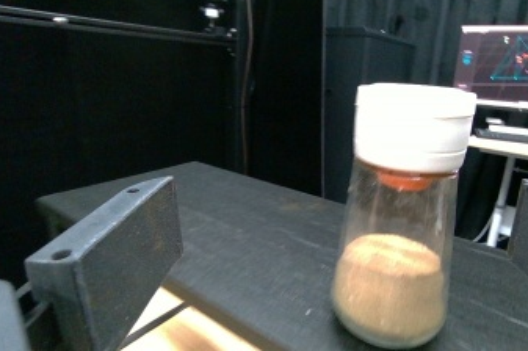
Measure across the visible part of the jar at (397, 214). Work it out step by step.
True span ≈ 5.2 cm
Edges: (347, 208), (452, 222)
Span in the image = √((452 - 347)² + (222 - 208)²) = 106 px
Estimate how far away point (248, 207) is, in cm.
34.1
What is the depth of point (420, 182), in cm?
15.3
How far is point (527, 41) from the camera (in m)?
1.358
